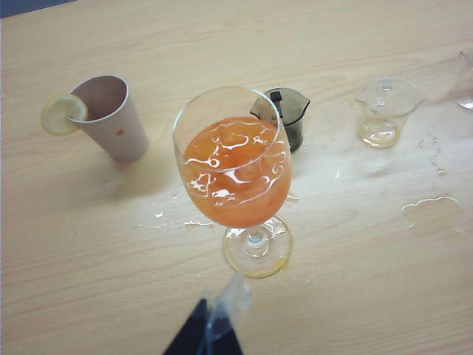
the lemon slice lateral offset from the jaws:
Left: 19 cm.
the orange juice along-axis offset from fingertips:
11 cm.
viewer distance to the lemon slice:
36 cm.
